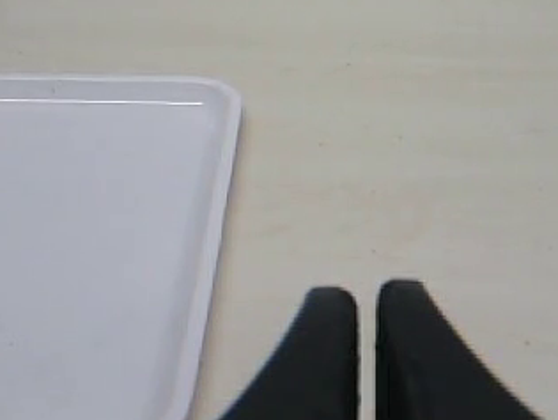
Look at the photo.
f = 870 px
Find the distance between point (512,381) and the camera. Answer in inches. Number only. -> 13.3
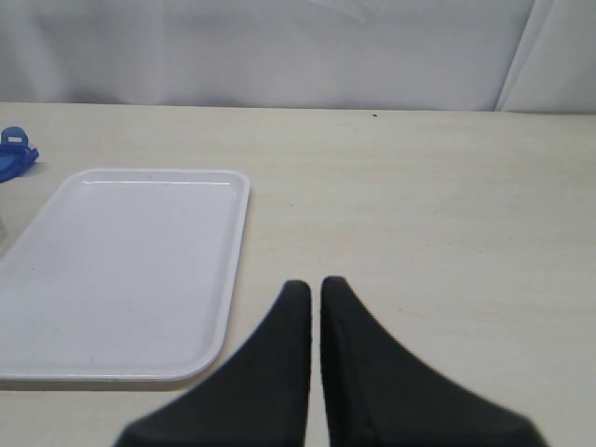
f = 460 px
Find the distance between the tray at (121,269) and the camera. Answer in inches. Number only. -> 15.2
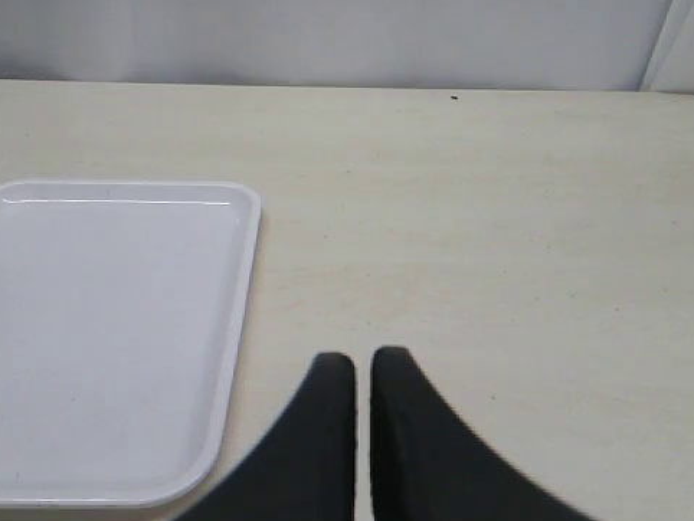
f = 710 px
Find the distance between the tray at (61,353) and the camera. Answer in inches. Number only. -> 14.7
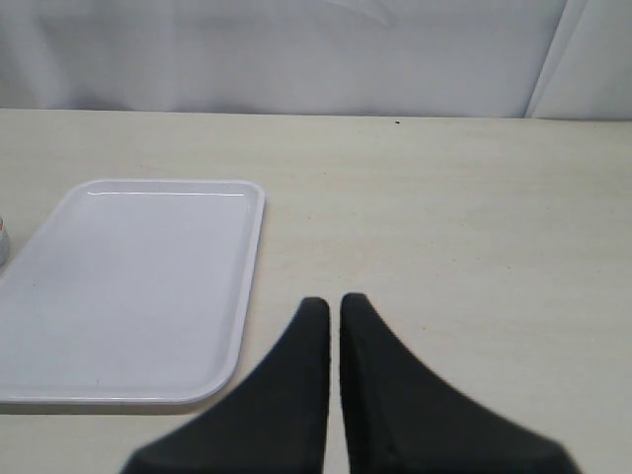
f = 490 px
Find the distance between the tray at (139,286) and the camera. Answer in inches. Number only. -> 15.7
